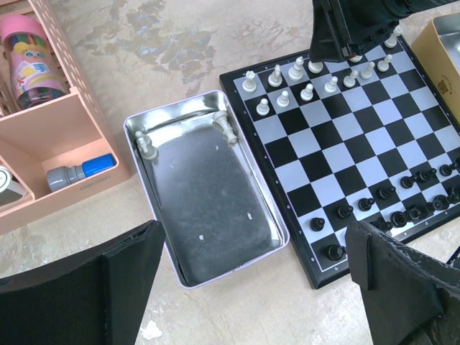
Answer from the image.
Going 100 millimetres along the direction the fingers point: short of the board at pixel <338, 144> still? (Y/N) Y
The smooth white chessman at pixel <275, 79>: nearer than 100 millimetres to the end effector's fingertips? (Y/N) N
fingertips to the metal tin at pixel <212, 203>, forward component along the gripper's axis only? I need it in mm. 135 millimetres more.
For alignment with the board at pixel <338, 144>, is a rightward move of the end effector required? (Y/N) Y
